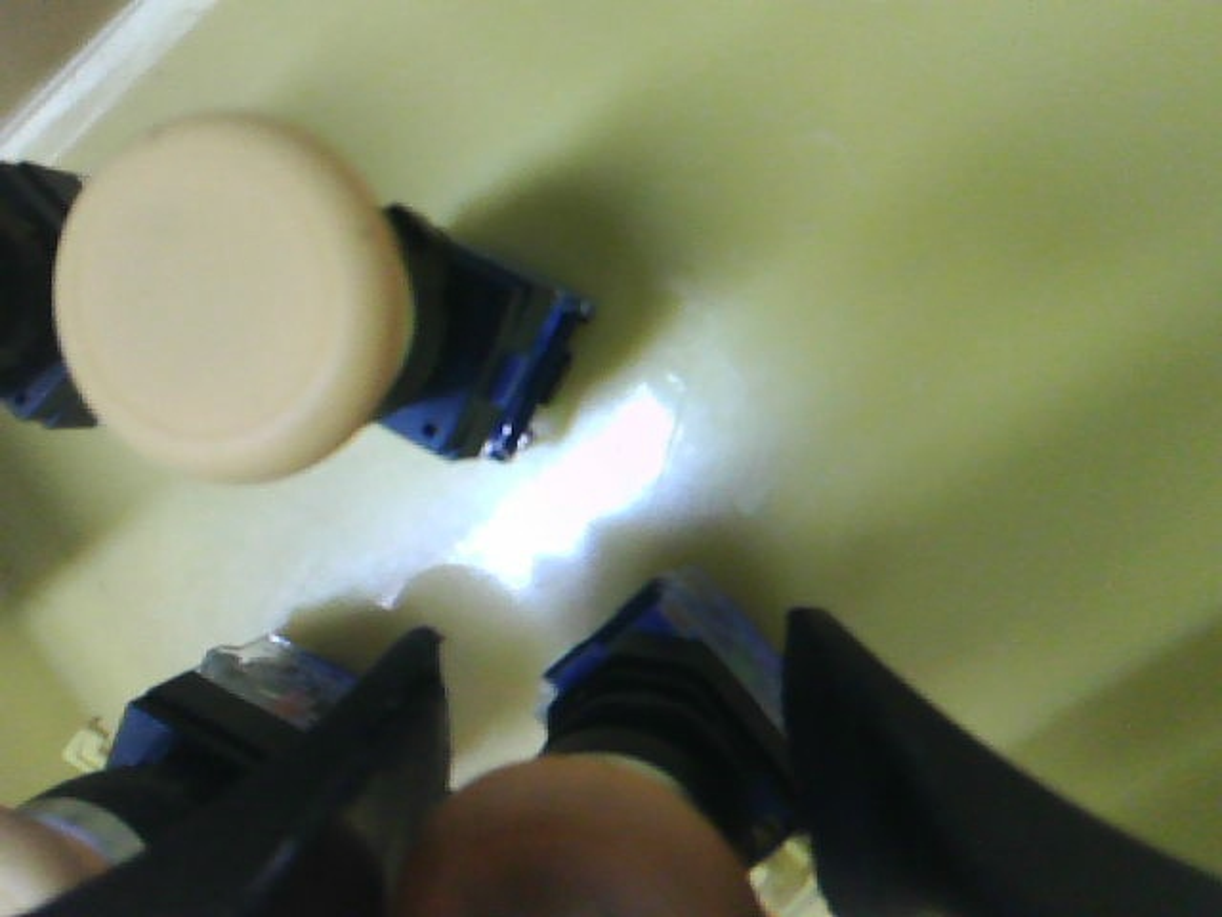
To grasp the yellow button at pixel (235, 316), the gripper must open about 0.036 metres.
